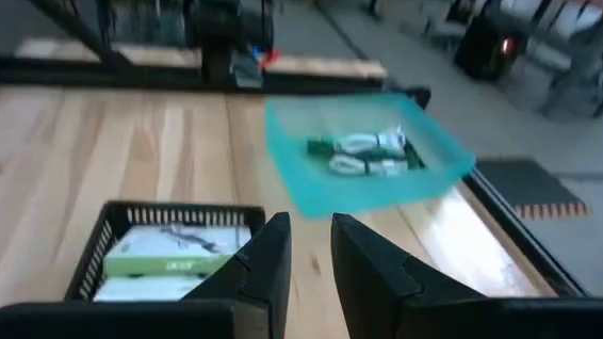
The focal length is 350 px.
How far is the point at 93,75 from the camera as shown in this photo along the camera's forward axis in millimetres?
562

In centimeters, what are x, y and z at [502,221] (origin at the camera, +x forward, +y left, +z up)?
(48.8, -27.6, -7.1)

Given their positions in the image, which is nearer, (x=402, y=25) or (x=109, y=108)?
(x=109, y=108)

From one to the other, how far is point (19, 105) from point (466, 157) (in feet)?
2.140

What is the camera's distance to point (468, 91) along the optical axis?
10.244 ft

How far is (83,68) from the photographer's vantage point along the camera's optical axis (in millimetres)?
570

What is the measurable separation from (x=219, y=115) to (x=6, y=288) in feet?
1.196

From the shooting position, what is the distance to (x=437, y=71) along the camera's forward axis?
11.057ft

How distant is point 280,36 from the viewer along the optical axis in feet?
11.020

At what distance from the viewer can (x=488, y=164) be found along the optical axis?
2241 millimetres

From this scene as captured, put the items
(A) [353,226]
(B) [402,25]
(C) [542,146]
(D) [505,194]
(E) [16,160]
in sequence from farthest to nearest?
(B) [402,25] → (C) [542,146] → (D) [505,194] → (E) [16,160] → (A) [353,226]

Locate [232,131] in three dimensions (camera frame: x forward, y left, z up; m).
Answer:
(0.545, 0.109, 0.060)

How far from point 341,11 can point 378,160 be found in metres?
4.412

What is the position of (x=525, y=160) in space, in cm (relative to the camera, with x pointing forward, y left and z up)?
(237.7, -149.8, 6.0)

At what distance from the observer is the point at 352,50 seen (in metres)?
3.415

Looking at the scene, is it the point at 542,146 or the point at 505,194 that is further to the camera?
the point at 542,146

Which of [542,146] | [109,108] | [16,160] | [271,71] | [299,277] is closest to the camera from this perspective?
[299,277]

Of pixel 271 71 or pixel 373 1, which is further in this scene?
pixel 373 1

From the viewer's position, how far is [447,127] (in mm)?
2541

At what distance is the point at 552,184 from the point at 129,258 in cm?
257.3

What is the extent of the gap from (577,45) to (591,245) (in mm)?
1806

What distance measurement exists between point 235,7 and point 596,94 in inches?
145.16

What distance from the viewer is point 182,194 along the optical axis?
422 mm
